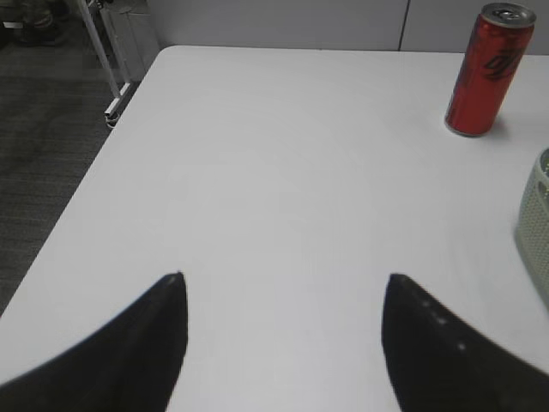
Which is further off, point [122, 242] or point [401, 52]?
Answer:
Point [401, 52]
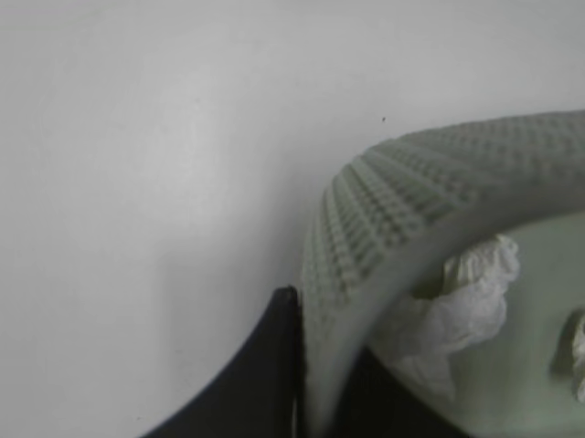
Which is further off, point [421, 36] or point [355, 407]?
Answer:
Point [421, 36]
